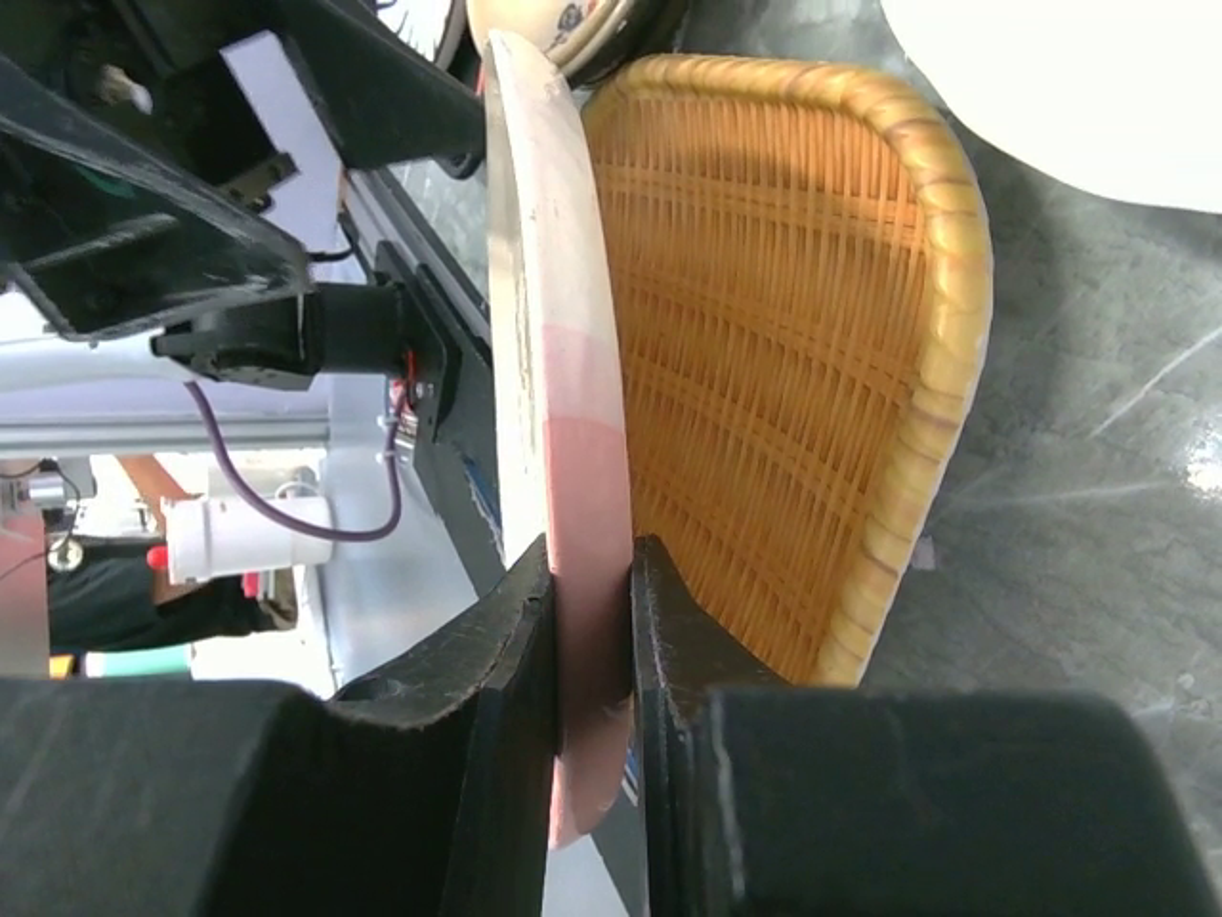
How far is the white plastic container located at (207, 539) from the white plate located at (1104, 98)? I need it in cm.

83.2 centimeters

